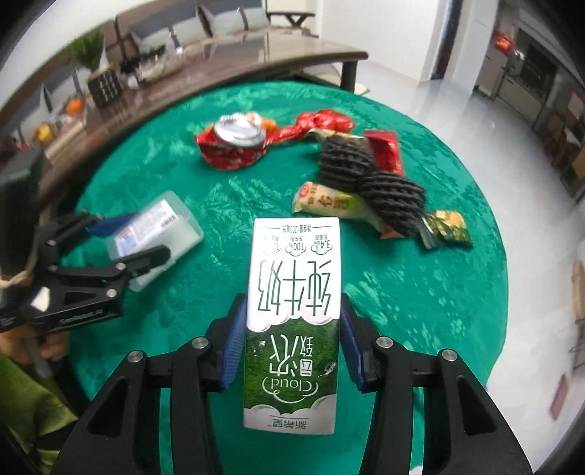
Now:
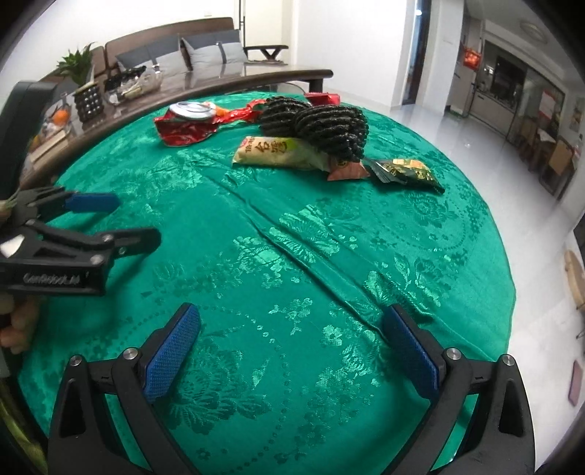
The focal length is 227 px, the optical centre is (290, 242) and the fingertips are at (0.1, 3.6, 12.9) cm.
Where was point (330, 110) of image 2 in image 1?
[397, 181]
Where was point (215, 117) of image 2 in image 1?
[264, 141]
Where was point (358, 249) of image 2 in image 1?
[399, 318]
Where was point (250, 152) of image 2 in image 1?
[312, 204]
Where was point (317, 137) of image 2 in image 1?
[381, 206]
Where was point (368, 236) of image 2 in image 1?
[408, 304]
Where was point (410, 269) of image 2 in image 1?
[431, 334]
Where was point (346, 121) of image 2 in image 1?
[412, 199]
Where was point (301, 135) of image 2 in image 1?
[363, 194]
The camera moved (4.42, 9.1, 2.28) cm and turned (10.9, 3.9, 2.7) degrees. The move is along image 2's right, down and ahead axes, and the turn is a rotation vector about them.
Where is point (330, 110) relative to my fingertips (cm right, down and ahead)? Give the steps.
In image 1: (397, 181)
Lens distortion: too large to triangulate
Estimated depth ≈ 15.9 cm
Right of the camera ≈ 3.3 cm
Down from the camera ≈ -10.7 cm
Offset = (right, down, depth) - fingertips = (3.3, -10.7, 15.9) - (0.1, 3.6, 12.9) = (3.2, -14.3, 3.0) cm
Is that point where the fingertips would close? no
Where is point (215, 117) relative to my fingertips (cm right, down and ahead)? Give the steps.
In image 1: (264, 141)
Lens distortion: too large to triangulate
Estimated depth ≈ 25.3 cm
Right of the camera ≈ -9.8 cm
Down from the camera ≈ -16.4 cm
Offset = (right, down, depth) - fingertips = (-9.8, -16.4, 25.3) - (0.1, 3.6, 12.9) = (-9.9, -20.0, 12.4) cm
Is that point where the fingertips would close? no
